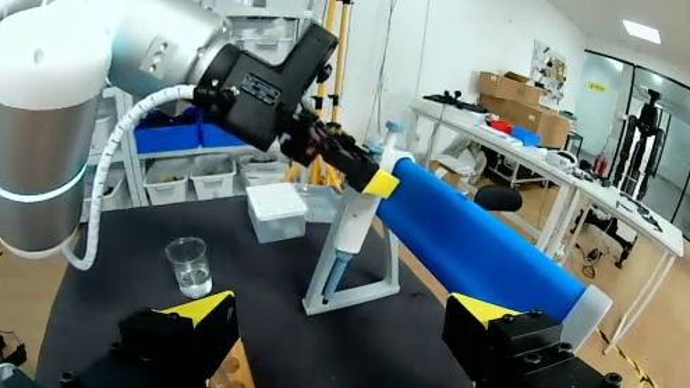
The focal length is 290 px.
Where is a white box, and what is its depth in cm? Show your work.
Position in the image: (276, 210)
Endpoints: (249, 216), (306, 208)
Span in pixels = sqrt((306 - 249)^2 + (216 - 208)^2) = 58 px
Real span ≈ 11.4 cm
Distance = focal length * real span / span in pixels = 290 * 11.4 / 58 = 57.0 cm
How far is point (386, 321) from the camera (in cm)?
42.3
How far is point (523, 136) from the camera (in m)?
1.731
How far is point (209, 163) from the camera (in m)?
2.031
